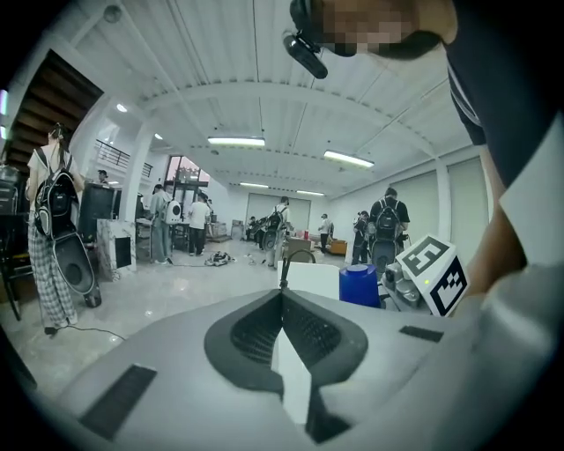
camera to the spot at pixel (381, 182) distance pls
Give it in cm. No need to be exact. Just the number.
369
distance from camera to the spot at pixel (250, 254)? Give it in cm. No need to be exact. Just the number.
402
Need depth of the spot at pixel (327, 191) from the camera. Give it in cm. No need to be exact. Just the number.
535
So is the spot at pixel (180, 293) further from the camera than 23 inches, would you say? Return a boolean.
true
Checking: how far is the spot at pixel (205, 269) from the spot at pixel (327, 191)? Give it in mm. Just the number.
5081
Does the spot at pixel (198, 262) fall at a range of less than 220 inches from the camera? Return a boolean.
true
